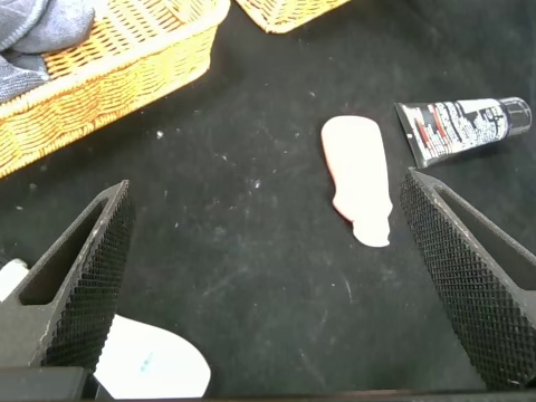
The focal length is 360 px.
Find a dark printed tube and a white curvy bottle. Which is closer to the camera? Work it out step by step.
Dark printed tube: pixel (448, 127), depth ≈ 36.4 cm
White curvy bottle: pixel (353, 146), depth ≈ 31.2 cm
Depths: 31.2 < 36.4
Closer to the camera: white curvy bottle
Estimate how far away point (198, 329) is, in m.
0.25
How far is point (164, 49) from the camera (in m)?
0.26
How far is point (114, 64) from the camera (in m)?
0.23
